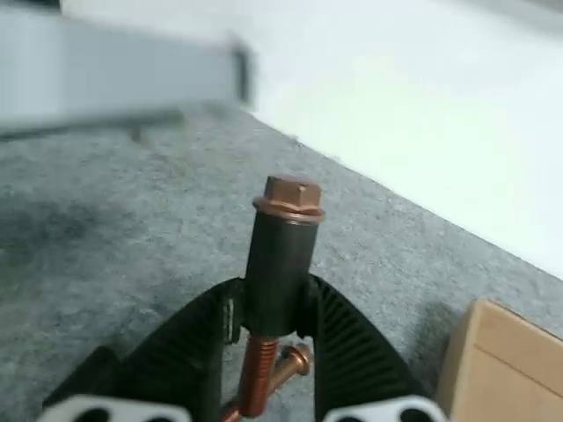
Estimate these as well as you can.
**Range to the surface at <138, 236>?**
11.8 inches.

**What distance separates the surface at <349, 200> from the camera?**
Looks like 17.1 inches.

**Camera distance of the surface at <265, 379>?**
Around 5.1 inches.

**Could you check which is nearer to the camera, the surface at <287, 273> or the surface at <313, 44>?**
Closer: the surface at <287, 273>

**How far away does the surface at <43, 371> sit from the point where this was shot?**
About 8.0 inches from the camera.

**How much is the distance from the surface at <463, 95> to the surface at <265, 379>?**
I get 14.9 inches.

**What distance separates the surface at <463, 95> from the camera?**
It's roughly 16.1 inches from the lens.

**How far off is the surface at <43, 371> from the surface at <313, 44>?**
Around 16.2 inches, point to point.

